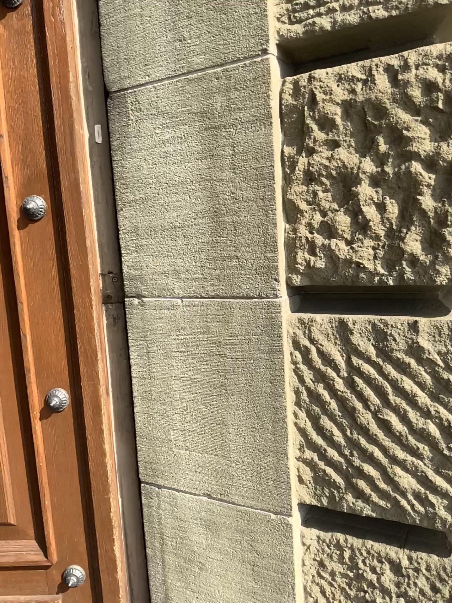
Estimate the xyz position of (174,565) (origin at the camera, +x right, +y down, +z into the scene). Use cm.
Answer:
(-14, 73, 135)

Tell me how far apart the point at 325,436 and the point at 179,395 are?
0.37 meters

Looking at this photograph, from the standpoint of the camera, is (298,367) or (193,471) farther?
(193,471)

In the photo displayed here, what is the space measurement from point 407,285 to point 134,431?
80 cm

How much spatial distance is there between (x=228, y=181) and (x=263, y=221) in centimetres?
12

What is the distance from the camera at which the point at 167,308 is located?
1.25 meters

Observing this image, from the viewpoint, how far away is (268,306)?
1.12 meters

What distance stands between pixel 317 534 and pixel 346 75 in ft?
3.31

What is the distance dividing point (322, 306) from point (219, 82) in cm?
54

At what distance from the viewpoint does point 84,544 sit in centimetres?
141

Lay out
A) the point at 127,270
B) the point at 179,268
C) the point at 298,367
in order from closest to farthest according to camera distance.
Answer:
1. the point at 298,367
2. the point at 179,268
3. the point at 127,270

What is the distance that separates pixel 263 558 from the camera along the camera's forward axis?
1.21 metres

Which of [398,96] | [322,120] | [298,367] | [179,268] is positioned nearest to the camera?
[398,96]

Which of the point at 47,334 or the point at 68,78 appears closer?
the point at 68,78

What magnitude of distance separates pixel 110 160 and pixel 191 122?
0.84 feet

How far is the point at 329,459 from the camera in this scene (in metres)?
1.12

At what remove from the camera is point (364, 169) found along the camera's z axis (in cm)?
100

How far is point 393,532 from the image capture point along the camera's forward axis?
3.69 feet

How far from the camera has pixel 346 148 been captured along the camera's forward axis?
1015mm

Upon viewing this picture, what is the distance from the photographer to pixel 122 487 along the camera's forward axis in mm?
1422

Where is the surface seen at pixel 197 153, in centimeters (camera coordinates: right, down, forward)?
(-6, -32, 115)

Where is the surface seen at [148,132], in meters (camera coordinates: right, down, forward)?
(-0.18, -0.39, 1.21)

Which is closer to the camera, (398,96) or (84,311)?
(398,96)
